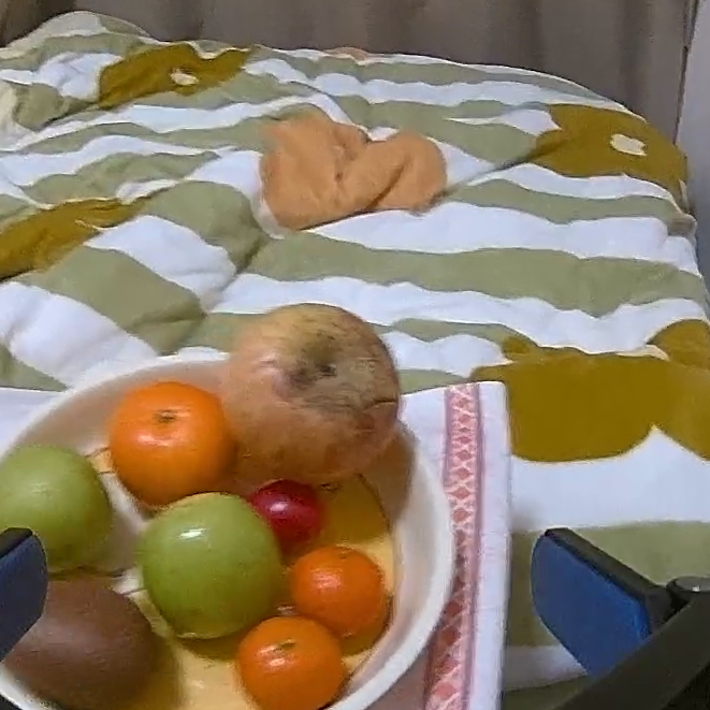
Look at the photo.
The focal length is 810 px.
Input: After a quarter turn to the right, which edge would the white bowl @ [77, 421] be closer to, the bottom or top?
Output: top
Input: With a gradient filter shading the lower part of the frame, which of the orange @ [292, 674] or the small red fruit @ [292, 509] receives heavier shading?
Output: the orange
